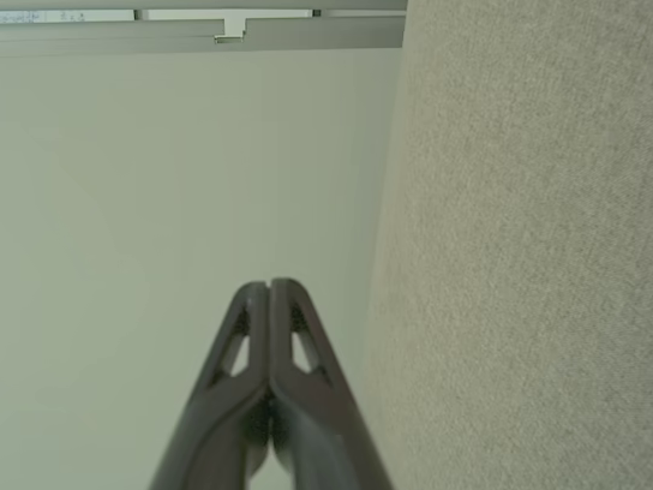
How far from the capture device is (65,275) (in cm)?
82.7

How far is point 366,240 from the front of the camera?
883 millimetres

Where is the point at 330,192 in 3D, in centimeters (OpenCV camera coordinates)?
(0.3, -7.3, 83.2)

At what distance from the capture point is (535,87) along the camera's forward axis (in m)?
0.24

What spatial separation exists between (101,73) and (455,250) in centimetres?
55.2

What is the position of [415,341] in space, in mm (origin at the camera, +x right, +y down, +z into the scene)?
(57, 63, 397)

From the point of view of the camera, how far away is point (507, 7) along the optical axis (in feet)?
0.86

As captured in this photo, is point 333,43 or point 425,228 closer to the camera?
point 425,228

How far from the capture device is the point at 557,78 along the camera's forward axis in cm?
22.7

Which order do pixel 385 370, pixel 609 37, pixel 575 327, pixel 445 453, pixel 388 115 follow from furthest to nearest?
pixel 388 115 → pixel 385 370 → pixel 445 453 → pixel 575 327 → pixel 609 37

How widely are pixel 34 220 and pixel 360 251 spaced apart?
47.1cm

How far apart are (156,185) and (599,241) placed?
66.4 cm

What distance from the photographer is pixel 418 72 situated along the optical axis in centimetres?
38.5

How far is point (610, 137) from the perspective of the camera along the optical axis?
202 millimetres

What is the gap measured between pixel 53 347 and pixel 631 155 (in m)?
0.89

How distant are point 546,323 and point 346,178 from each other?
0.60 metres

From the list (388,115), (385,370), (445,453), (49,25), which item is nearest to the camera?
(445,453)

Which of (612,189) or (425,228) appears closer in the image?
(612,189)

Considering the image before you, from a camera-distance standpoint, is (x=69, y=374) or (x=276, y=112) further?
(x=69, y=374)

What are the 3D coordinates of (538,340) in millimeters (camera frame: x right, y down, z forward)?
(83, 38, 247)

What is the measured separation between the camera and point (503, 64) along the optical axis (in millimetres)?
266

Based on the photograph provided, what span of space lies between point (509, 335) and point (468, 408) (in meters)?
0.06

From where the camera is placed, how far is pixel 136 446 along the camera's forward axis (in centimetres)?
102.3
